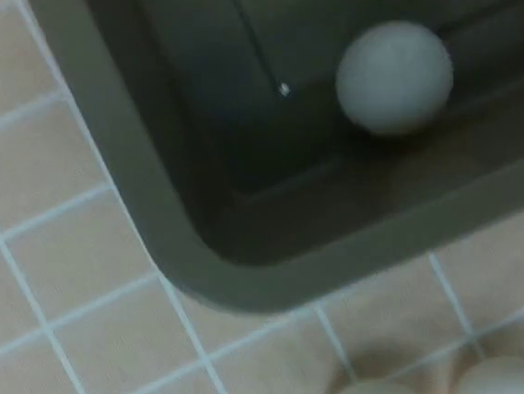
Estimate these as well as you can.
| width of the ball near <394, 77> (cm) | 3.9 |
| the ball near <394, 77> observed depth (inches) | 11.0 |
